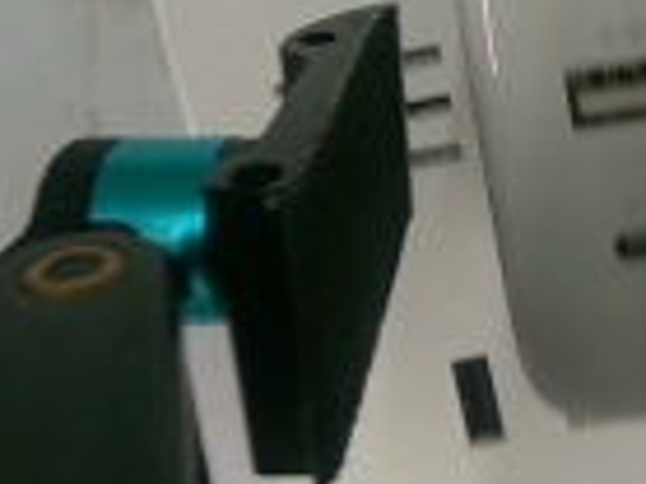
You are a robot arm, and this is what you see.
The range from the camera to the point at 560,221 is 5 inches.
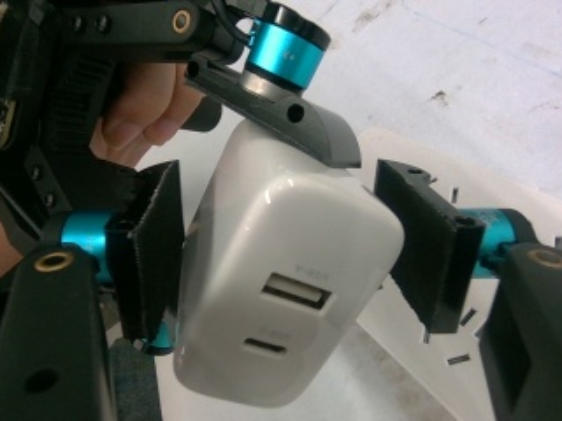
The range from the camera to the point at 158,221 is 3 inches.
